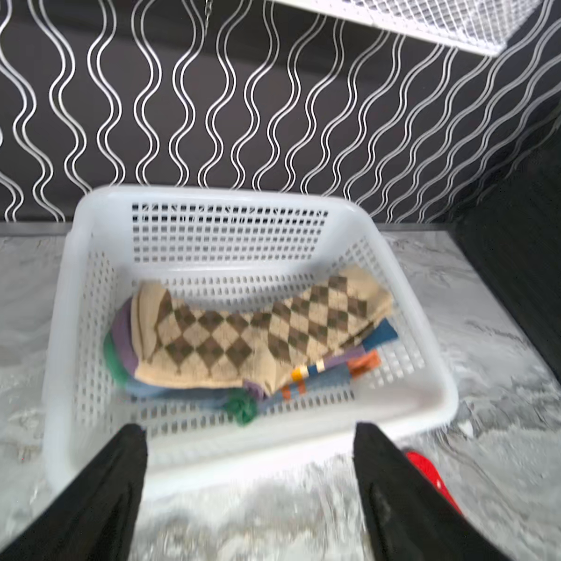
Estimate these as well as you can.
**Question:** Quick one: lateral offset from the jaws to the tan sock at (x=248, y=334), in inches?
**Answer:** left: 0.2 inches

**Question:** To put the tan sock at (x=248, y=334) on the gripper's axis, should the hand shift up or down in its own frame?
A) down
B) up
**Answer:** A) down

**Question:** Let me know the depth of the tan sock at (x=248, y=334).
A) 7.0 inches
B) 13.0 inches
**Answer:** B) 13.0 inches

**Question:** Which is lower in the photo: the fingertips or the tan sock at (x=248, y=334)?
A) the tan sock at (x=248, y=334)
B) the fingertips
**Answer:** B) the fingertips

